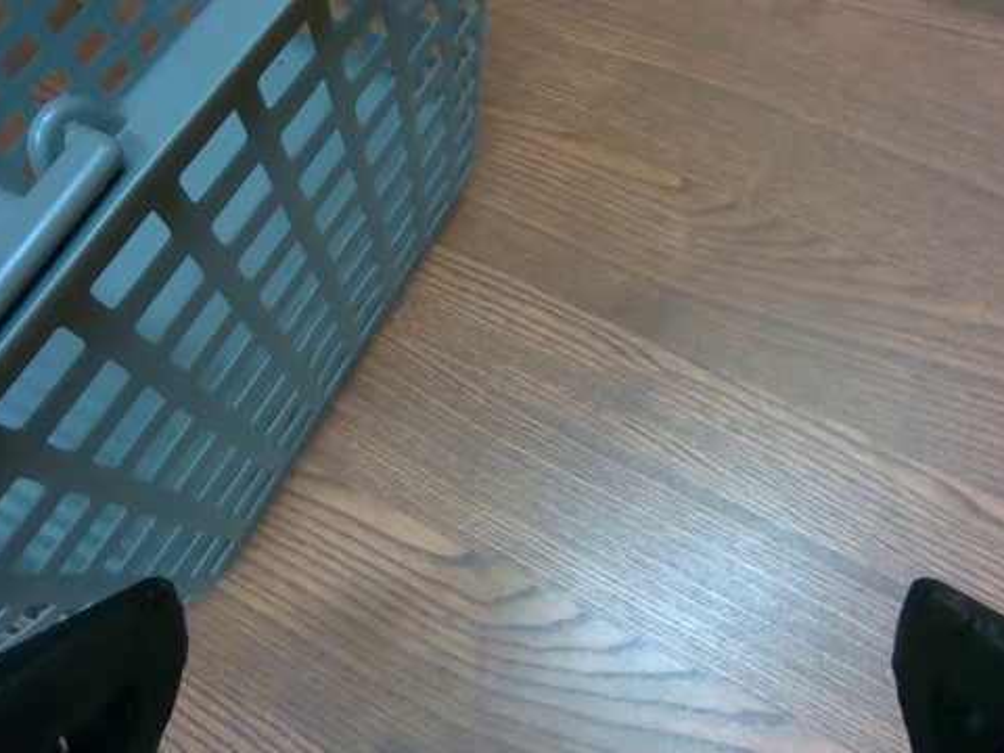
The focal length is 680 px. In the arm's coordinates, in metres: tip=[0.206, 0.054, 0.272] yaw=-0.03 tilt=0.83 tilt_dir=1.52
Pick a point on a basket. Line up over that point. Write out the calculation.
Basket: pixel (216, 270)
Going straight down, the gripper lands at: (509, 637)
Offset right in the image: about -0.094 m
Offset up in the image: about 0.102 m
Image right, in the arm's axes = (cos(yaw), sin(yaw)) = (cos(-0.03), sin(-0.03)) = (1.000, -0.030)
Image up, in the arm's axes = (-sin(yaw), cos(yaw)) = (0.030, 1.000)
Move = offset right * image right + offset up * image up = -0.094 * (1.000, -0.030) + 0.102 * (0.030, 1.000) = (-0.091, 0.105) m
New position = tip + move = (0.206, 0.054) + (-0.091, 0.105) = (0.115, 0.159) m
Distance to move = sqrt((-0.091)^2 + 0.105^2) = 0.139 m
Already lined up (within 0.02 m)? 0.139 >= 0.02, so no
